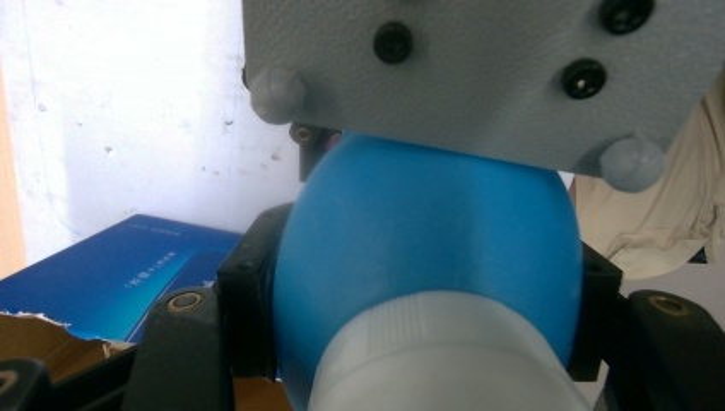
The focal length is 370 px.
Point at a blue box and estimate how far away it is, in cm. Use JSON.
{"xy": [110, 278], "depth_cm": 25.5}
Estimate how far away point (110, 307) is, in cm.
22.6
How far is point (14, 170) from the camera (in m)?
0.352
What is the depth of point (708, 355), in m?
0.058
